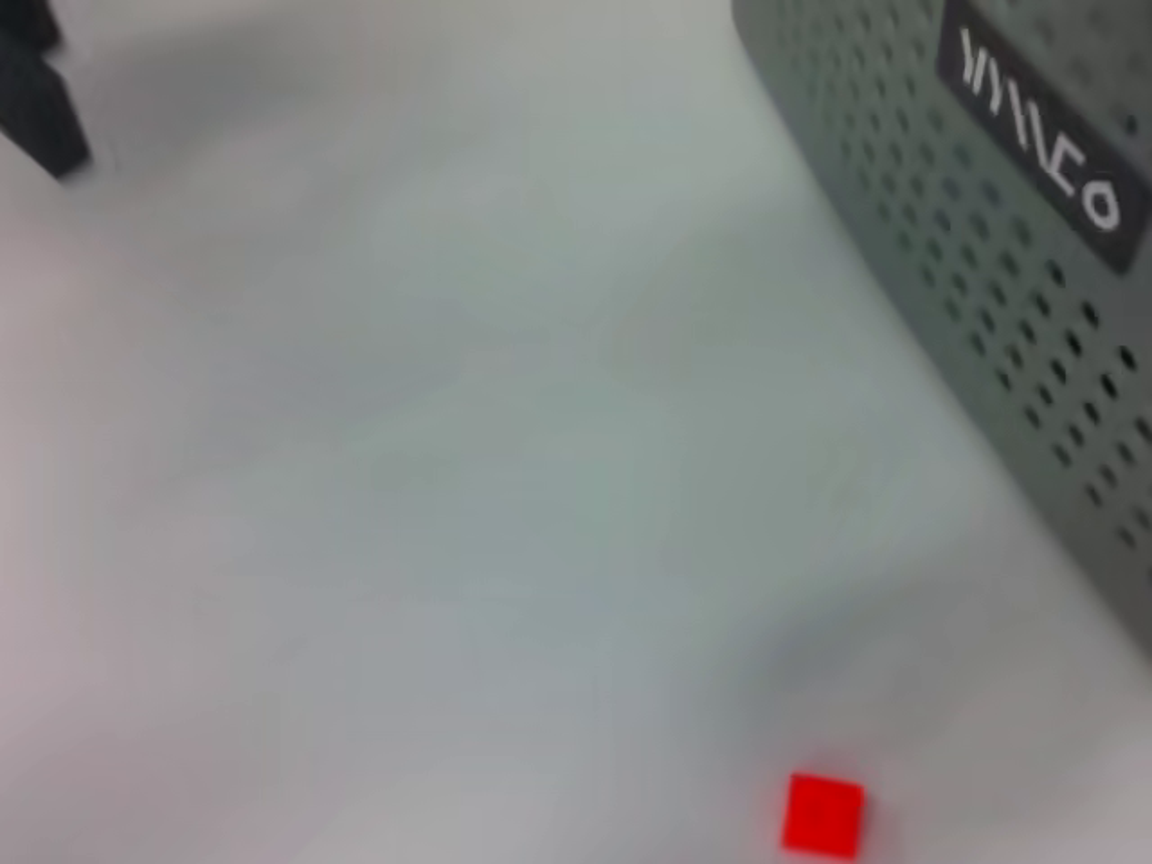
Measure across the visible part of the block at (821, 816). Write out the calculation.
Actual size: about 1.9 cm
Edges: (784, 812), (868, 823)
Size in the image = sqrt((868 - 784)^2 + (823 - 812)^2) = 85 px
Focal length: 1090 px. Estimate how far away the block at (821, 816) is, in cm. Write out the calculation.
Distance = focal length * actual size / size in the image = 1090 * 1.9 / 85 = 24.4 cm
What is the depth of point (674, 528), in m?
0.28
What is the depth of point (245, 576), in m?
0.30
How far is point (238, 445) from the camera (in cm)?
31.4
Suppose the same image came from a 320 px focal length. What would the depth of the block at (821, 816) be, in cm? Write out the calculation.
Distance = focal length * actual size / size in the image = 320 * 1.9 / 85 = 7.2 cm
